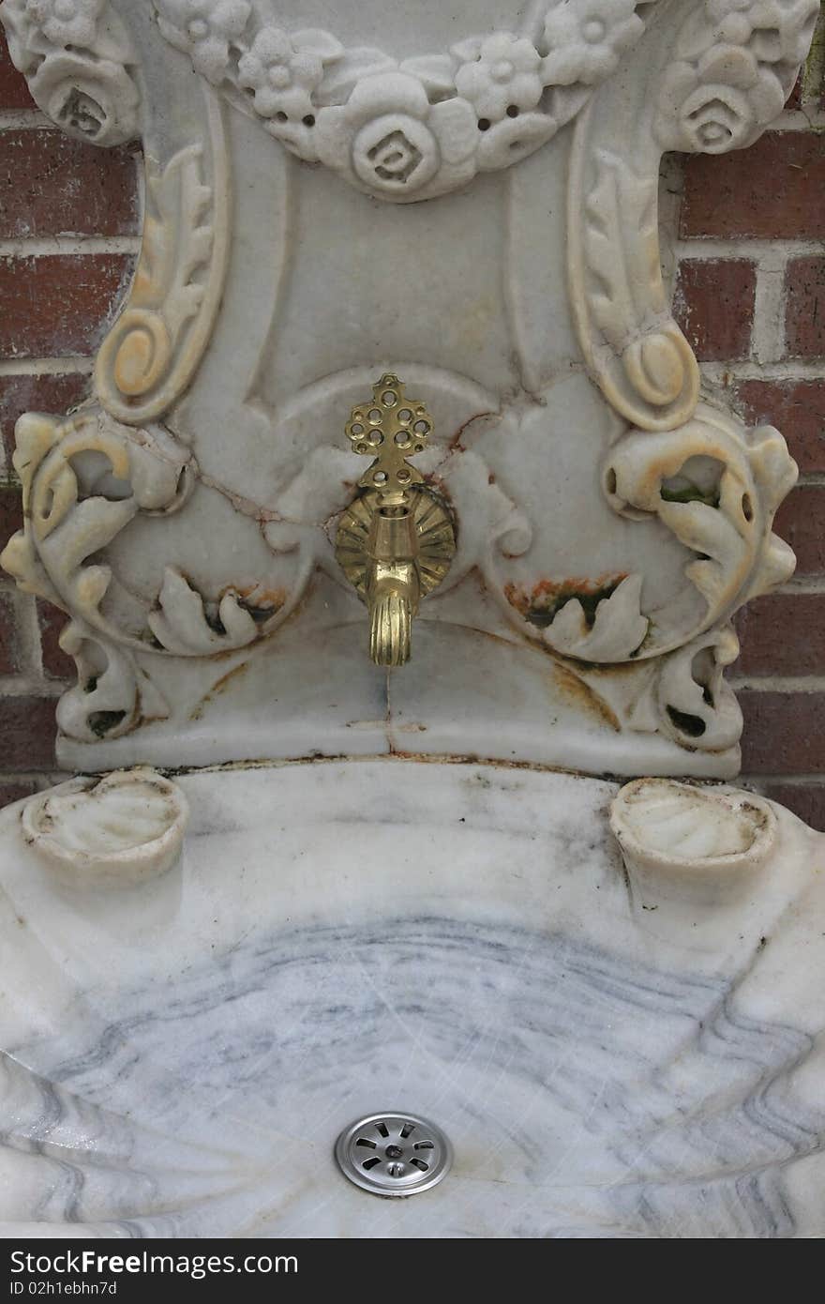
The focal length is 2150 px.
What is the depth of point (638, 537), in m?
1.296
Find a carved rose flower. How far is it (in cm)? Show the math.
Pixel: (399, 139)
Edges: (317, 127), (474, 150)
Size in pixels = √((474 - 317)² + (150 - 127)²) = 159 px
True size ≈ 8.8 cm
Depth = focal length · true size / size in pixels = 2150 · 8.8 / 159 = 119.0 cm
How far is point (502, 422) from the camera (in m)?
1.273
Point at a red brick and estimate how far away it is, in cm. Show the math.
Pixel: (717, 307)
Edges: (713, 258), (721, 360)
Size in pixels = √((721 - 713)² + (360 - 258)²) = 102 px
True size ≈ 6.1 cm
Depth = focal length · true size / size in pixels = 2150 · 6.1 / 102 = 128.6 cm
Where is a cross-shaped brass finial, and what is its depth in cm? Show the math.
Pixel: (390, 438)
Edges: (388, 373), (391, 502)
Size in pixels = √((391 - 388)² + (502 - 373)²) = 129 px
True size ≈ 7.3 cm
Depth = focal length · true size / size in pixels = 2150 · 7.3 / 129 = 121.7 cm
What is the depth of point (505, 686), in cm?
134.7
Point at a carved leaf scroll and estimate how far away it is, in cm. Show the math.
Pixel: (166, 294)
Edges: (134, 424), (202, 147)
Size in pixels = √((202 - 134)² + (424 - 147)²) = 285 px
True size ≈ 16.4 cm
Depth = focal length · true size / size in pixels = 2150 · 16.4 / 285 = 123.7 cm
